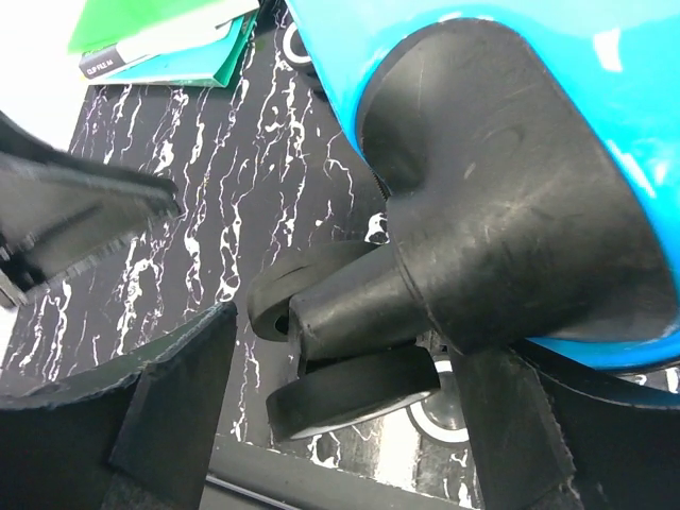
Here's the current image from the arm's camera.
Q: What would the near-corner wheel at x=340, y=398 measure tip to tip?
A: approximately 50 mm
